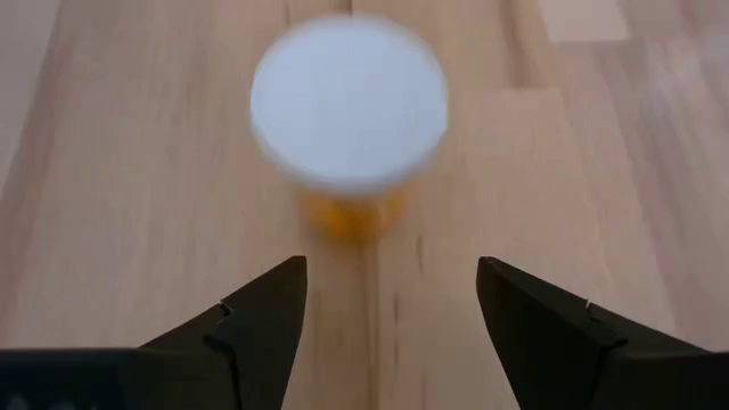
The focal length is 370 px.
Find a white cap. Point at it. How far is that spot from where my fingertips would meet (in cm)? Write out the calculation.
Where the fingertips would meet: pixel (398, 270), depth ≈ 10.9 cm
White cap: pixel (350, 92), depth ≈ 8.9 cm
Ahead = object depth - fingertip depth = 8.9 - 10.9 = -2.0 cm
Right of the fingertips ≈ -1.4 cm
Down from the fingertips ≈ -4.6 cm
Straight-line distance = sqrt(ahead^2 + right^2 + down^2) = sqrt((-2.0)^2 + (-1.4)^2 + (-4.6)^2) = 5.2 cm
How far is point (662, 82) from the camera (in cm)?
17.4
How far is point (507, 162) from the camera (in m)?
0.156
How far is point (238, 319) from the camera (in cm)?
6.6
